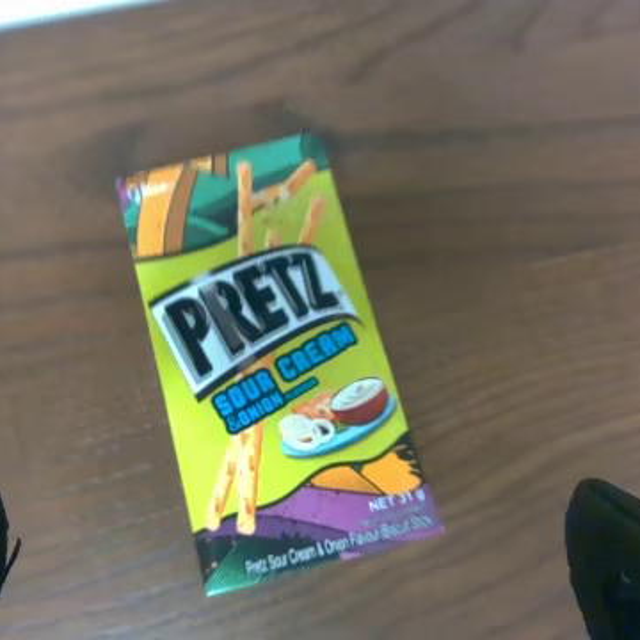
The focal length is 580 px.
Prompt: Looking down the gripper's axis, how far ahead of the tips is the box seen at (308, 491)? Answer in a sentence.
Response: Measured along the approach axis, the fingertips are short of the box seen at (308, 491) by 2.9 in.

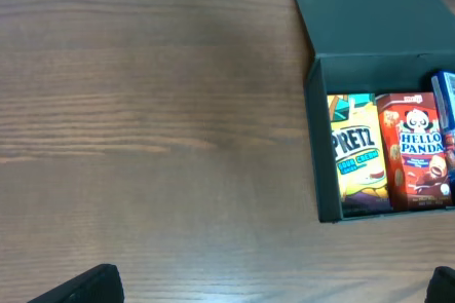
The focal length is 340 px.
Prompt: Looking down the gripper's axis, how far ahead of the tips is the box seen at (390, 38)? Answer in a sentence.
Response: Measured along the approach axis, the fingertips are short of the box seen at (390, 38) by 13.8 in.

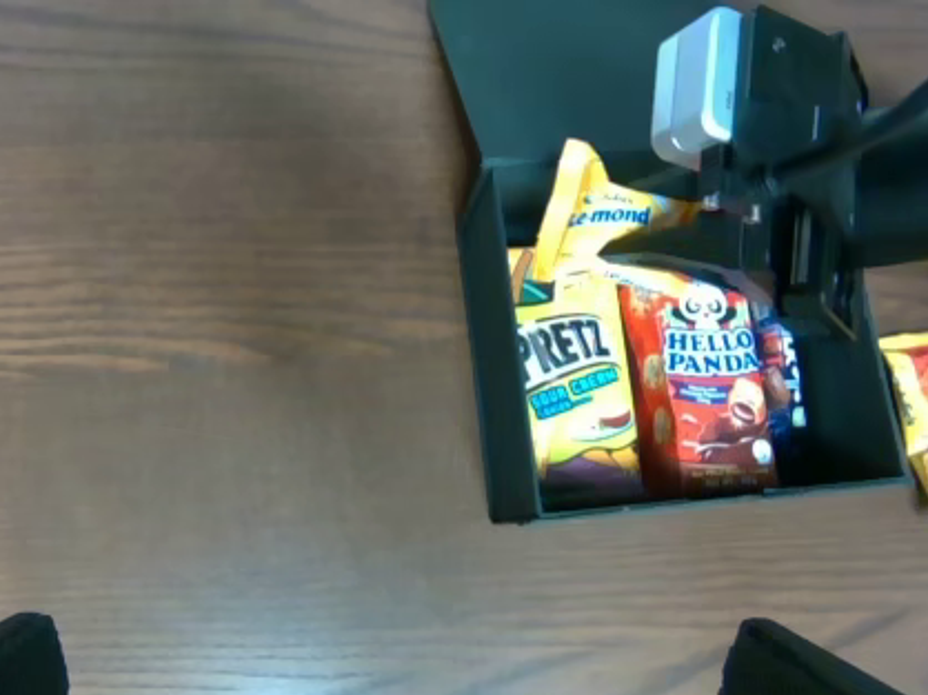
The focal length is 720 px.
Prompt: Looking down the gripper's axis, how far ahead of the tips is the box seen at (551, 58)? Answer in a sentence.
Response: Measured along the approach axis, the fingertips are short of the box seen at (551, 58) by 16.1 in.

